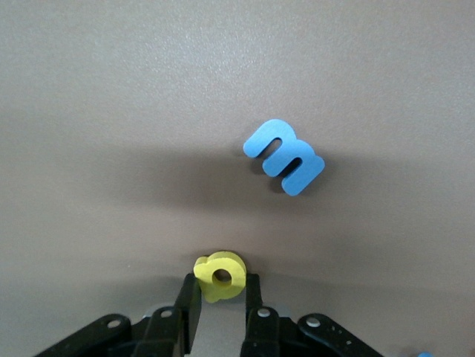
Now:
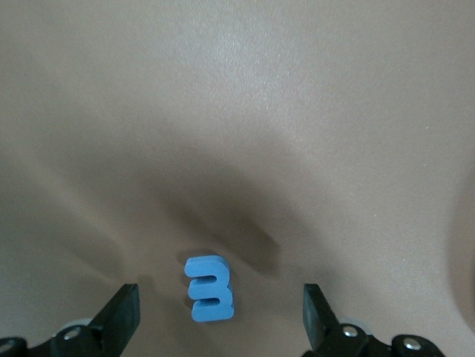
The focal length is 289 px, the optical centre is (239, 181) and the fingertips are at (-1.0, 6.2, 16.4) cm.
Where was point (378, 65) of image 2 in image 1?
out of view
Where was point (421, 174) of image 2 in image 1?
out of view
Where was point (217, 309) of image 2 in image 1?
[304, 169]
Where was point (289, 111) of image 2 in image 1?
out of view
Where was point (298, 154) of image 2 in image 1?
out of view
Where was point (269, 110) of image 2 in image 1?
out of view
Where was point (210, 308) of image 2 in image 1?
[297, 172]
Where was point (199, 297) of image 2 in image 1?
[280, 170]
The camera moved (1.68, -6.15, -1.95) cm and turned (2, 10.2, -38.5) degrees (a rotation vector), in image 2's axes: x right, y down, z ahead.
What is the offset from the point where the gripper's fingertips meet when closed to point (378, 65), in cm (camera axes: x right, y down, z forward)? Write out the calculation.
In image 1: out of view, so can't triangulate
Depth ≈ 14.8 cm
Right of the camera = (x − centre x) × depth / focal length = (378 − 239) × 14.8 / 289 = 7.1 cm
Down from the camera = (y − centre y) × depth / focal length = (65 − 181) × 14.8 / 289 = -5.9 cm
Offset = (right, down, depth) − fingertips = (7.1, -5.9, 14.8) − (-1.0, 6.2, 16.4) = (8.1, -12.1, -1.6) cm
Would the fingertips close on that exact spot? no
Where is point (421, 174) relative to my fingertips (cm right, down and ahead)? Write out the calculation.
In image 1: out of view, so can't triangulate
Depth ≈ 15.9 cm
Right of the camera = (x − centre x) × depth / focal length = (421 − 239) × 15.9 / 289 = 10.0 cm
Down from the camera = (y − centre y) × depth / focal length = (174 − 181) × 15.9 / 289 = -0.4 cm
Offset = (right, down, depth) − fingertips = (10.0, -0.4, 15.9) − (-1.0, 6.2, 16.4) = (11.0, -6.6, -0.5) cm
Would the fingertips close on that exact spot? no
